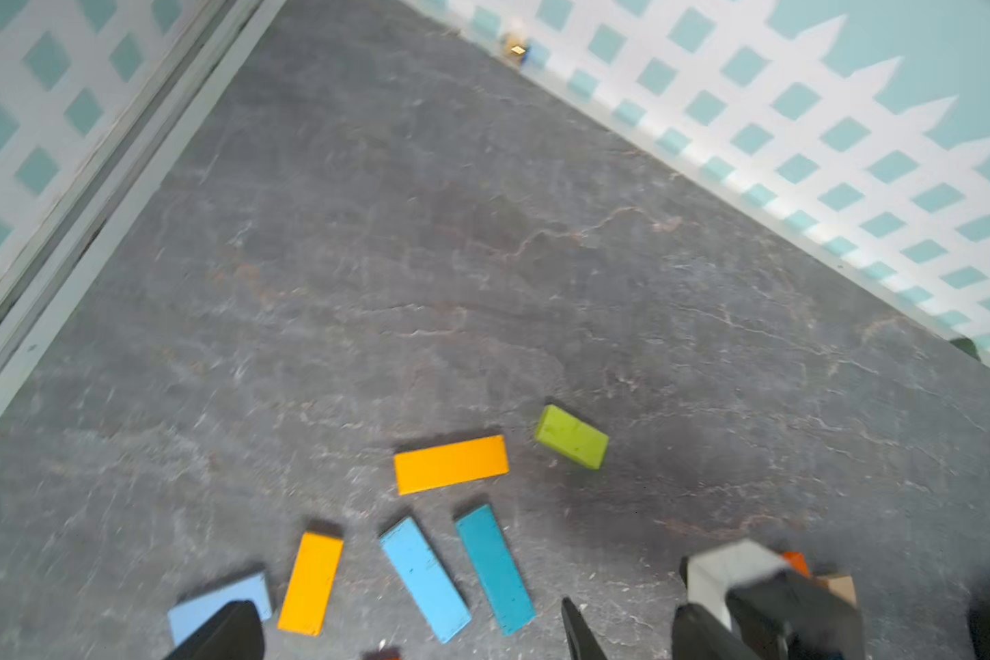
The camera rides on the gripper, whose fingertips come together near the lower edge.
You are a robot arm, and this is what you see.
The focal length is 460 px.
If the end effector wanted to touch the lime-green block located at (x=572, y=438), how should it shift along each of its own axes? right 0.095 metres, then down 0.137 metres, then forward 0.263 metres
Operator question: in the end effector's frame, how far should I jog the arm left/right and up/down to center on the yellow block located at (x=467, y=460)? right 0.004 metres, then down 0.138 metres
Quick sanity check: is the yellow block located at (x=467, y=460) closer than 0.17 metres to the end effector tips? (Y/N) N
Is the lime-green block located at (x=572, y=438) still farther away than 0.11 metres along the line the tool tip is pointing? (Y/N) Y
